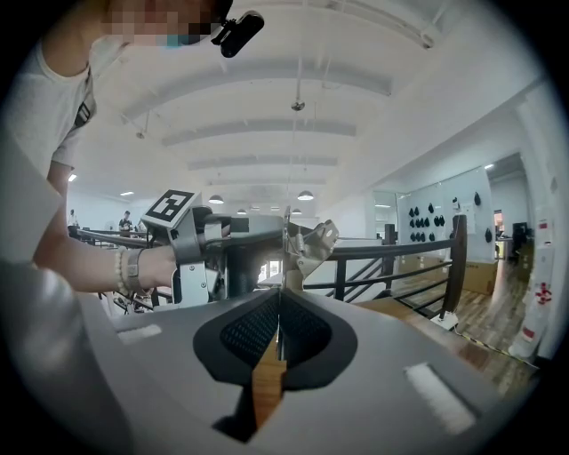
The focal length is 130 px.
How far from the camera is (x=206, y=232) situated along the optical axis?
145 mm

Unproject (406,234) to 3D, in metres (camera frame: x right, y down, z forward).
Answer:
(3.641, 0.255, 3.092)

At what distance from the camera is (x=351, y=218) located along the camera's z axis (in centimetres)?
382.8

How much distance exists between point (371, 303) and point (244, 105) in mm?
3722

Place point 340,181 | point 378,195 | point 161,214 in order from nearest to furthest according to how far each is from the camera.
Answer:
point 161,214 < point 378,195 < point 340,181

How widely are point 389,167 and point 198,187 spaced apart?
6389 mm

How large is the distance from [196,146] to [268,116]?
2.40 meters

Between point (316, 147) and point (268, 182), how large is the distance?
2.48 metres

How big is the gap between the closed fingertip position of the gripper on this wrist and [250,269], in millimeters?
78

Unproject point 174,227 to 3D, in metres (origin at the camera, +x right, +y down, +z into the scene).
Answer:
(-0.113, 0.002, 0.121)

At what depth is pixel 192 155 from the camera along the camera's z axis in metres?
3.73

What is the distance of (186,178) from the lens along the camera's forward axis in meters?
4.59

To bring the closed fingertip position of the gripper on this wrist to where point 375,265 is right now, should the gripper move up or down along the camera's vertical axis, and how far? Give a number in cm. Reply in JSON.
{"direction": "down", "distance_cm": 69.5}

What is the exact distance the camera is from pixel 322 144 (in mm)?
3435

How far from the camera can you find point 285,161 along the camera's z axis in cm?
429.3

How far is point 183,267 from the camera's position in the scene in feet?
0.39

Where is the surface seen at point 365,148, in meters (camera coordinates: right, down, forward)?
(1.938, -1.769, 2.566)

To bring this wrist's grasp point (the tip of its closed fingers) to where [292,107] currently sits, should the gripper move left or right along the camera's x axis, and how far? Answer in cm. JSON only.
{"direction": "right", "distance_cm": 16.5}

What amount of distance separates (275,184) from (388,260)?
479.5cm

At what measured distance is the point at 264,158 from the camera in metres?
4.18

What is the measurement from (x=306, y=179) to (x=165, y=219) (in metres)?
5.61

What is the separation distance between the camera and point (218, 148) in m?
3.61

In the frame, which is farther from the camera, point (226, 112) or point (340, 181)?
point (340, 181)

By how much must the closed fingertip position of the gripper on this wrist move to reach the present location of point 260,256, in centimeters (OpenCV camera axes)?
(-2.1, -1.1, 7.2)

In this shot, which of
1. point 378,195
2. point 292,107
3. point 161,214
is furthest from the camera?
point 378,195

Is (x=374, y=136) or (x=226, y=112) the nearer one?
(x=374, y=136)

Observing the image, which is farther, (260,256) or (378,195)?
(378,195)
